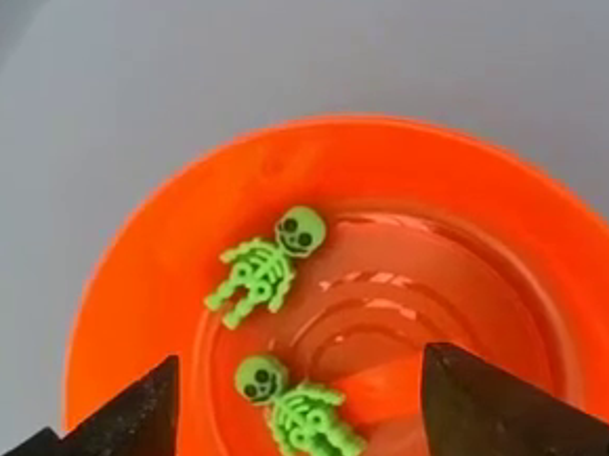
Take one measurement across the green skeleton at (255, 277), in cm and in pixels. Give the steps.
Physical span ≈ 3.4 cm
Opposite edges: (208, 308), (327, 232)
Span in the image = √((327 - 208)² + (308 - 232)²) = 141 px
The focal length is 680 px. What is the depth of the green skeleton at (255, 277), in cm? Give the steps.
Distance from the camera = focal length · physical span / span in the image = 680 · 3.4 / 141 = 16.4 cm
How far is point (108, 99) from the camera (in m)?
0.193
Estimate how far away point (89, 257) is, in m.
0.198
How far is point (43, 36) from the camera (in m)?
0.200
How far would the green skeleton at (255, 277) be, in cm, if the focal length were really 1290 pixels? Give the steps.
Distance from the camera = focal length · physical span / span in the image = 1290 · 3.4 / 141 = 31.1 cm
